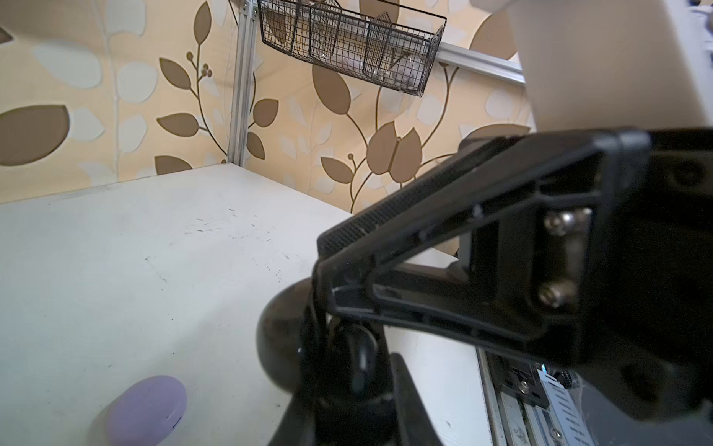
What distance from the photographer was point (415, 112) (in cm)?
65.0

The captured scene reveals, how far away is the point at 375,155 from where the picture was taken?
0.71m

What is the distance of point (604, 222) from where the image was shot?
0.211 feet

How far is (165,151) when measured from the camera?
1.965ft

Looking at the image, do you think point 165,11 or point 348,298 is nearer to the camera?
point 348,298

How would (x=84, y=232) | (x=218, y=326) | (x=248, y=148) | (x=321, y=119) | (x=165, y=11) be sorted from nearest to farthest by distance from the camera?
(x=218, y=326) → (x=84, y=232) → (x=165, y=11) → (x=321, y=119) → (x=248, y=148)

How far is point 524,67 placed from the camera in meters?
0.10

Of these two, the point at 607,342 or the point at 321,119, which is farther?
the point at 321,119

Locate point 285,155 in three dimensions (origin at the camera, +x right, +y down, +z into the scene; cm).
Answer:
(-22.1, -19.5, 79.0)

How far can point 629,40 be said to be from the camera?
0.07 m

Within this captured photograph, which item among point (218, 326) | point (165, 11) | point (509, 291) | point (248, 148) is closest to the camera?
point (509, 291)

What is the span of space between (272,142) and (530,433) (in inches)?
32.22

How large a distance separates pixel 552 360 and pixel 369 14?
2.390 feet

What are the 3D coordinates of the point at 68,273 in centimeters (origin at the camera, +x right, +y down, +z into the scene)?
(-34.2, 5.5, 30.3)

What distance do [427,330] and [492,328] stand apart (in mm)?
19

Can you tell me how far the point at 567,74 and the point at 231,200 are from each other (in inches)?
23.54

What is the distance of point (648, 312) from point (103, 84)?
69.8 centimetres

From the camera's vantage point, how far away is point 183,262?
0.37 meters

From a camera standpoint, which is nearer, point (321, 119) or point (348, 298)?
point (348, 298)

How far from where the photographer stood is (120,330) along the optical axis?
0.26 m

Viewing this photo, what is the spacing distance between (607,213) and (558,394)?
43.0cm

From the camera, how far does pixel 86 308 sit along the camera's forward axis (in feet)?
0.89

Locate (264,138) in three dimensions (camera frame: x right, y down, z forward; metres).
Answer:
(-0.287, -0.246, 0.792)
